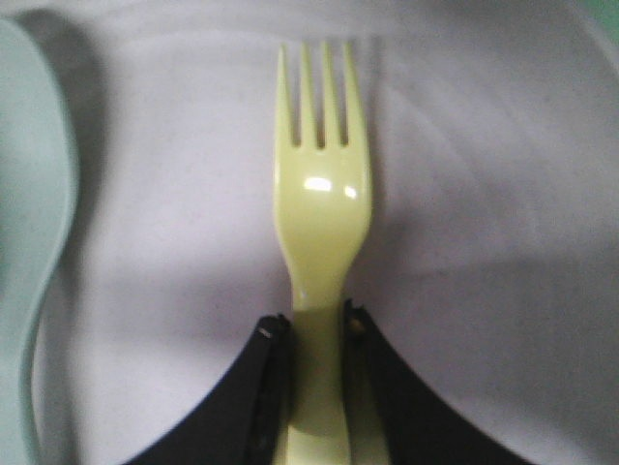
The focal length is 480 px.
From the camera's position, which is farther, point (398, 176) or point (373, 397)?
point (398, 176)

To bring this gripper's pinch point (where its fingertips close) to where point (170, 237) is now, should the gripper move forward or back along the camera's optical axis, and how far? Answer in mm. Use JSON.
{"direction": "forward", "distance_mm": 21}

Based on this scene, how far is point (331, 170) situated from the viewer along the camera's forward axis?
115mm

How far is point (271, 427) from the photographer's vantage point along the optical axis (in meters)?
0.08

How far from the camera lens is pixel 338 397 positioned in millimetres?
111

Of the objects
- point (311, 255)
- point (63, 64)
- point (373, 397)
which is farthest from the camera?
point (63, 64)

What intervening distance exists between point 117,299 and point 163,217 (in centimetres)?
2.9

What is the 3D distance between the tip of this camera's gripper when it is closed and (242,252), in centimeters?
3.7

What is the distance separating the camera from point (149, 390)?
0.14 metres

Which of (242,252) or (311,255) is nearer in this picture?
(311,255)

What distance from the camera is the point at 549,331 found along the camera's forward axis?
0.12 metres

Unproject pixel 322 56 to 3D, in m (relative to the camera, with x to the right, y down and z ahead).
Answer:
(0.004, -0.041, 0.120)

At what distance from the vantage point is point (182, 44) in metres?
0.13

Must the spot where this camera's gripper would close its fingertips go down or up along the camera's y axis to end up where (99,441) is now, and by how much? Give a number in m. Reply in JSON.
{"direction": "down", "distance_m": 0.036}

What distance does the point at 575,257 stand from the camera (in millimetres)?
121

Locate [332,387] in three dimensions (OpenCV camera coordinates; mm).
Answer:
(6, 39, 111)

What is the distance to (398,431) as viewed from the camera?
6.8cm

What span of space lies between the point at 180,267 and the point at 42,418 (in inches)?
2.61

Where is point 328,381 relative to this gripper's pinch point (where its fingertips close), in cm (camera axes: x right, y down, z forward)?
(0.2, 0.5, -0.5)

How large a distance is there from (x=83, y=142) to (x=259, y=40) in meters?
0.06

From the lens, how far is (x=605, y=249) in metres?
0.12

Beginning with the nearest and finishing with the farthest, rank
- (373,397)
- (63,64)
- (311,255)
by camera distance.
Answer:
1. (373,397)
2. (311,255)
3. (63,64)

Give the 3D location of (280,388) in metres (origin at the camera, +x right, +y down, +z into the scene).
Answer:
(-0.005, 0.032, 0.090)

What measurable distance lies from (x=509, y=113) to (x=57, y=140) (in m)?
0.12

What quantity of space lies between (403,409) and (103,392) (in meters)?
0.11

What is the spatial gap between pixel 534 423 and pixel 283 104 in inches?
4.13
